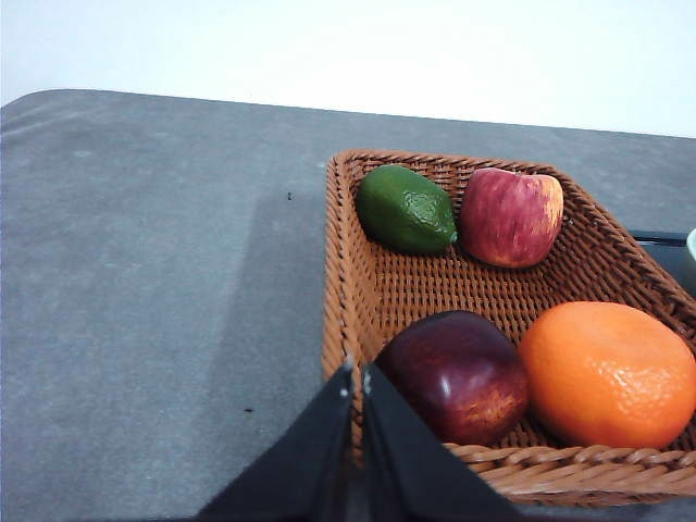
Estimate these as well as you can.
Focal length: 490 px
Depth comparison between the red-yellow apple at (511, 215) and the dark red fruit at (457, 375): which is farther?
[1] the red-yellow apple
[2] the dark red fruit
[1] the red-yellow apple
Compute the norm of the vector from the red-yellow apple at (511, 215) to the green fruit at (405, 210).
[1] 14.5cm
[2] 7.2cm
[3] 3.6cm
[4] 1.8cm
[2] 7.2cm
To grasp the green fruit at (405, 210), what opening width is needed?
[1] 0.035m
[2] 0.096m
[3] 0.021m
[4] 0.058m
[4] 0.058m
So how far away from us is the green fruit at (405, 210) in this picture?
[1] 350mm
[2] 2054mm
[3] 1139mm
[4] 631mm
[1] 350mm
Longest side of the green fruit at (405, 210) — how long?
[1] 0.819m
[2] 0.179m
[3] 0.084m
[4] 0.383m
[3] 0.084m
